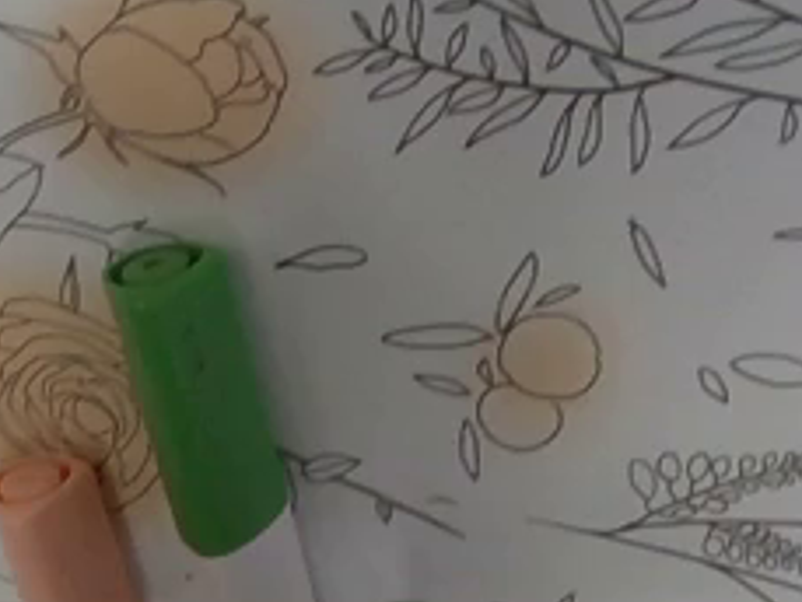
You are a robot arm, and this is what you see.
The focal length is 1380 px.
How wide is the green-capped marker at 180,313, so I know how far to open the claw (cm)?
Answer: 1
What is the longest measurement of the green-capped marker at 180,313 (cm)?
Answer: 3
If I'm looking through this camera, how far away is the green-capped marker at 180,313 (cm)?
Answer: 13
